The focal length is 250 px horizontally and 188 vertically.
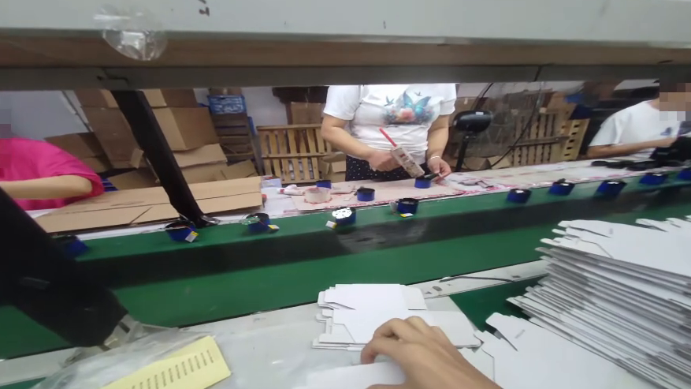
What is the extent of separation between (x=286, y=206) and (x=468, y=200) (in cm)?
58.7

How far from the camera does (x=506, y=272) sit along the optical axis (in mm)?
442

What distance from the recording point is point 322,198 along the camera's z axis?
2.689 ft

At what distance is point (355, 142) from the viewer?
97.5 cm

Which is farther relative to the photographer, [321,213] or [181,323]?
[321,213]

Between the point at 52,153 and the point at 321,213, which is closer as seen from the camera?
the point at 321,213

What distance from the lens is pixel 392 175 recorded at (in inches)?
42.40

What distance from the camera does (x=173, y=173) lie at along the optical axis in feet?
1.925

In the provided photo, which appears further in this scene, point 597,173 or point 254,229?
point 597,173

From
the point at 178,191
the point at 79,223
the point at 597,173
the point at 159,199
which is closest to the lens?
the point at 178,191

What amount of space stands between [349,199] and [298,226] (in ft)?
0.791

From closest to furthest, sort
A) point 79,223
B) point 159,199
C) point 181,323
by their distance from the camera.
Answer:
1. point 181,323
2. point 79,223
3. point 159,199

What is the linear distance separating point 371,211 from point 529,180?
0.731 metres

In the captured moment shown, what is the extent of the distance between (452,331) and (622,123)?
197.8cm

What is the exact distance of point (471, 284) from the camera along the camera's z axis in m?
0.404

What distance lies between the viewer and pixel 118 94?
1.650 feet

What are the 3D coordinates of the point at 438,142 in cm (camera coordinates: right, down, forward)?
(38.0, -27.2, 111.4)

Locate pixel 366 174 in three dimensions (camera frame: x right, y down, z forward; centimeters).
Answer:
(8.6, -10.2, 107.7)

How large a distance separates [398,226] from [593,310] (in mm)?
417

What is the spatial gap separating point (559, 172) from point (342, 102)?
101.2 centimetres

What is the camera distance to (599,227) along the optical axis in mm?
342

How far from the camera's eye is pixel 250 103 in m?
3.370

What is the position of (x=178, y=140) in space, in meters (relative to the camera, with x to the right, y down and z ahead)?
(-1.317, -0.548, 2.039)
